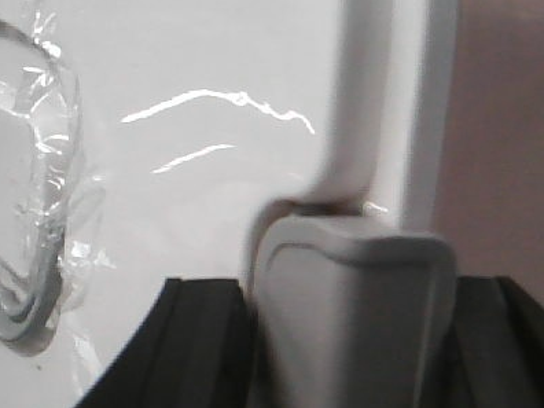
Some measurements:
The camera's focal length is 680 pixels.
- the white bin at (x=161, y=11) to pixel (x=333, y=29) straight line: 5.8 cm
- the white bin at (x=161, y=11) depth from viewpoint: 17.4 cm
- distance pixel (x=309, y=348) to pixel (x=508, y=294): 3.1 cm
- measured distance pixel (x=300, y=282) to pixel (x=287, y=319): 0.6 cm
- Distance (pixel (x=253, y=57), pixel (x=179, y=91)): 3.2 cm
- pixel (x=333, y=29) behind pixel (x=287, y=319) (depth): 2.9 cm
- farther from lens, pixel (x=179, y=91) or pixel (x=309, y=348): pixel (x=179, y=91)
